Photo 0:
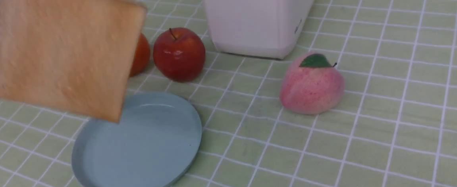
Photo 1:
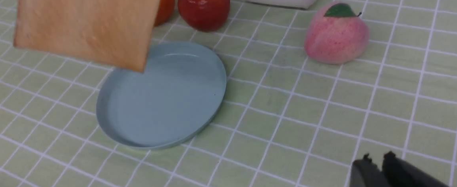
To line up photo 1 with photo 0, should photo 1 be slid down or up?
down

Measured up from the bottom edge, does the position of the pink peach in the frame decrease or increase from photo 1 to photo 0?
decrease

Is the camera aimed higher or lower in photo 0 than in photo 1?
higher

